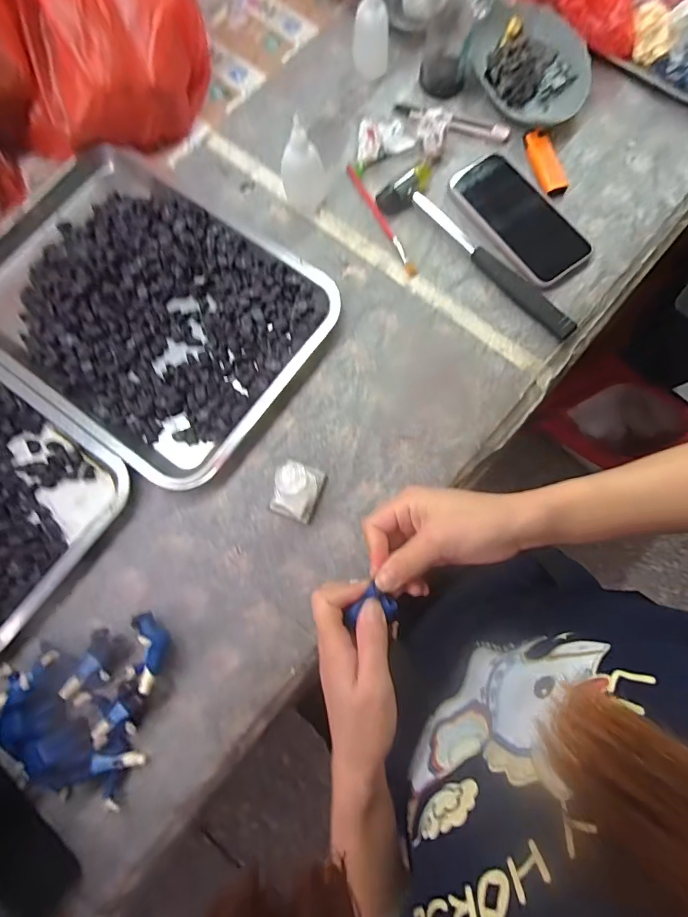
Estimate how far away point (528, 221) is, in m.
0.475
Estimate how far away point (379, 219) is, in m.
0.492
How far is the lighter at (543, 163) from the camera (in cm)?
49.9
